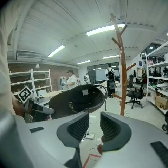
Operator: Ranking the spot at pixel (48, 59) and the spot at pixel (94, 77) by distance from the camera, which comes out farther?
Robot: The spot at pixel (94, 77)
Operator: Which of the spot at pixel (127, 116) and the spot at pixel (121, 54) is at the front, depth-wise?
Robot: The spot at pixel (121, 54)
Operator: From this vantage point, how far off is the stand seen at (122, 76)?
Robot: Around 0.30 m
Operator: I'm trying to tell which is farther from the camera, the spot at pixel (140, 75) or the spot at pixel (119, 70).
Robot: The spot at pixel (119, 70)
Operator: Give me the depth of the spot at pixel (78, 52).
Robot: Around 3.26 m
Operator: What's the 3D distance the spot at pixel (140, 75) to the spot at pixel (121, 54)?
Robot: Around 5.29 m
